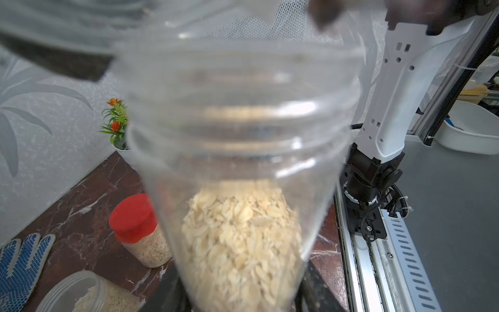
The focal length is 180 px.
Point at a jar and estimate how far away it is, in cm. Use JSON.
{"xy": [136, 228], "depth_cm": 26.4}
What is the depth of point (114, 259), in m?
0.354
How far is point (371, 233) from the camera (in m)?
0.363
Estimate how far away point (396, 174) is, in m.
0.332
